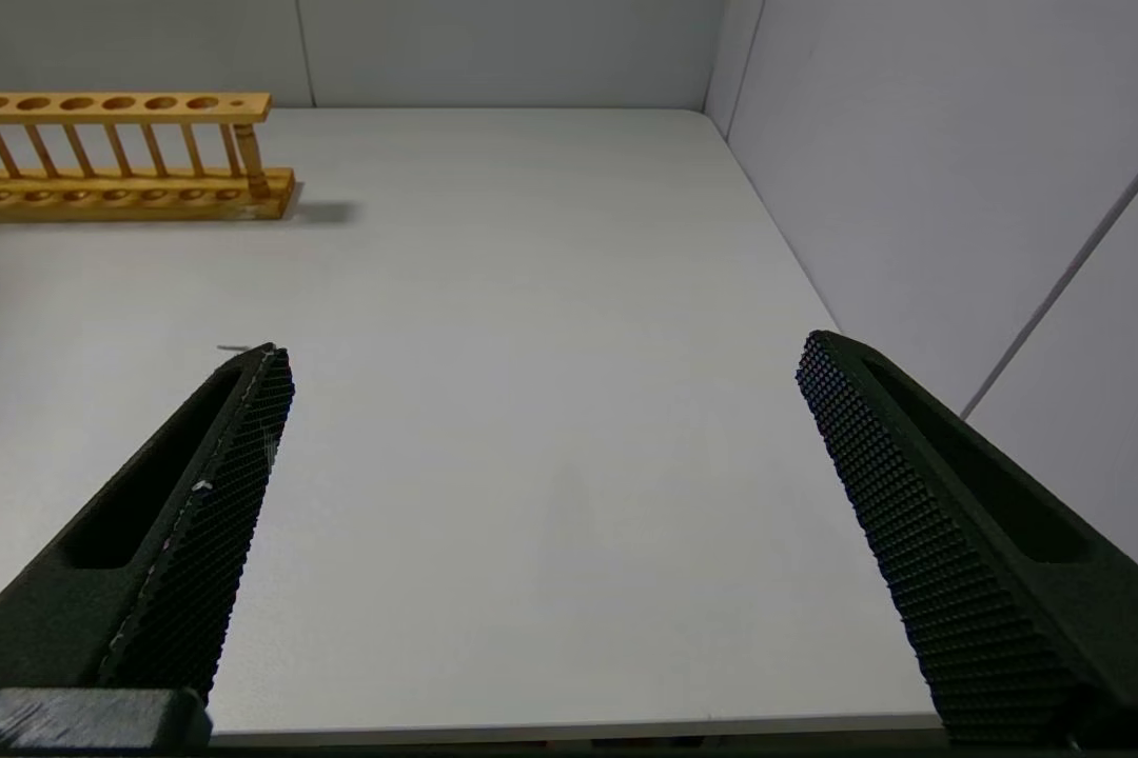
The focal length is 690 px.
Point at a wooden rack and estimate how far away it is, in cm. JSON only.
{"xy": [3, 191], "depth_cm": 53.4}
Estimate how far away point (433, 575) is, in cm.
29.4
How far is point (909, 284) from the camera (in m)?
0.422
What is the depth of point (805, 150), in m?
0.552
